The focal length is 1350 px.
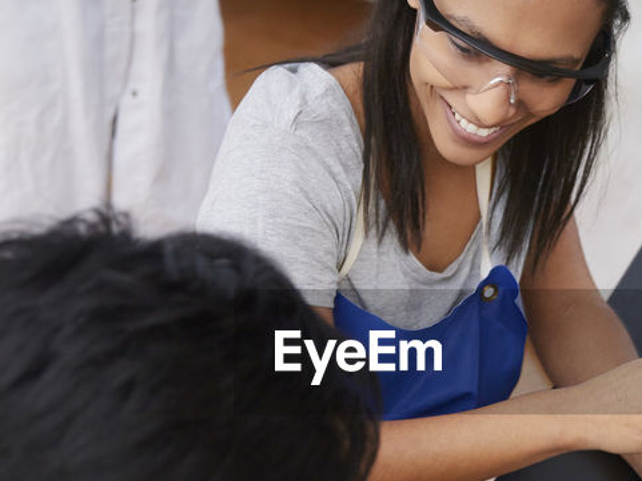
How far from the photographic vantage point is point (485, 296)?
160 centimetres

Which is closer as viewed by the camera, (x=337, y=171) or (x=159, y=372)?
(x=159, y=372)

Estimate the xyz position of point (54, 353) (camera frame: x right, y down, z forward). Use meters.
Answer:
(-0.17, 0.07, 0.89)

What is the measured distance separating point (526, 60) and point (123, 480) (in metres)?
0.73

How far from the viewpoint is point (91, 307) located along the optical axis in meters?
0.90

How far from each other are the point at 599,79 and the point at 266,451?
2.59ft

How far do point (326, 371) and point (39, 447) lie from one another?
21 centimetres

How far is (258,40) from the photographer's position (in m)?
4.44

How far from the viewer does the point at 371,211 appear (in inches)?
62.8

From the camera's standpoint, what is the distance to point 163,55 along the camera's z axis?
105 inches

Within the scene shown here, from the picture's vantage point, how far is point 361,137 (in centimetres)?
159

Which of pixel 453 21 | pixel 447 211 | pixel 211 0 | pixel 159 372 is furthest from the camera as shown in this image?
pixel 211 0

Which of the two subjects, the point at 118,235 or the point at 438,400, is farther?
the point at 438,400

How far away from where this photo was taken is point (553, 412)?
1.37 meters

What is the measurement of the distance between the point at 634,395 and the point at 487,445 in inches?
6.3

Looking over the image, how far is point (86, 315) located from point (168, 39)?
184 cm

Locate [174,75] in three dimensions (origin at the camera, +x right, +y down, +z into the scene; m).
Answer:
(-0.28, -0.32, 2.74)

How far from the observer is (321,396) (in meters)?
0.96

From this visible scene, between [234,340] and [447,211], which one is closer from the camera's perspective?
[234,340]

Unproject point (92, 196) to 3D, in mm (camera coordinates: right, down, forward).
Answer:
(-440, -82, 2721)

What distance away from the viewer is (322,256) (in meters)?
1.49

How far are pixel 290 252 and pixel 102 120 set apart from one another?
129cm

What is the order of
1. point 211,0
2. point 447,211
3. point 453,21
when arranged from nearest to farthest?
1. point 453,21
2. point 447,211
3. point 211,0
